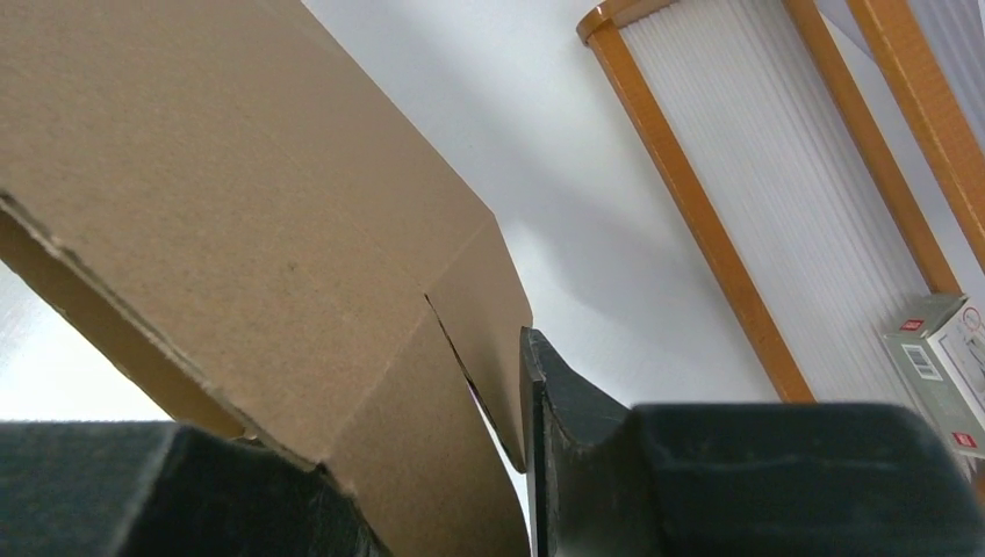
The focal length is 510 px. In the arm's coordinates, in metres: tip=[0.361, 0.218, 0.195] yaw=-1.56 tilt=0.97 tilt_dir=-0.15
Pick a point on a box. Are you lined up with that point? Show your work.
Box: pixel (935, 345)
Spot straight below the gripper: (428, 328)
Offset right in the image ≈ 0.368 m
Offset up in the image ≈ -0.013 m
Image right, in the arm's axes = (cos(yaw), sin(yaw)) = (cos(-1.56), sin(-1.56)) = (0.011, -1.000)
Image up, in the arm's axes = (-sin(yaw), cos(yaw)) = (1.000, 0.011)
Move = offset right × image right + offset up × image up = 0.368 × (0.011, -1.000) + (-0.013) × (1.000, 0.011) = (-0.009, -0.368) m
Goal = tip + move = (0.361, 0.218) + (-0.009, -0.368) = (0.352, -0.150) m
Length of the move = √((-0.009)² + (-0.368)²) = 0.368 m
Lined up (within 0.02 m)? 0.368 ≥ 0.02, so no
